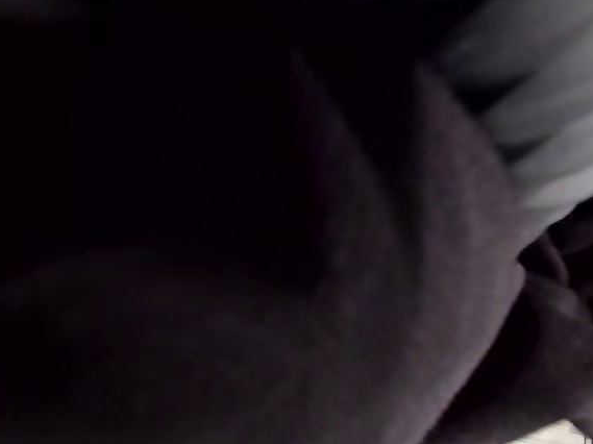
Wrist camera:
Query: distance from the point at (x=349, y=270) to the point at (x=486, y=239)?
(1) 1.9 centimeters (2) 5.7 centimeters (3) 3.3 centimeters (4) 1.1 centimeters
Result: (3)
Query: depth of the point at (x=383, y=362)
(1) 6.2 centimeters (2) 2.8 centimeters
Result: (1)
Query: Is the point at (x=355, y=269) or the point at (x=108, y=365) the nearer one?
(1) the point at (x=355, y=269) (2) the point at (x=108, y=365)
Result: (2)
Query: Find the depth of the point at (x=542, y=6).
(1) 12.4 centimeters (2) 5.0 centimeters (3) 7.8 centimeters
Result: (3)
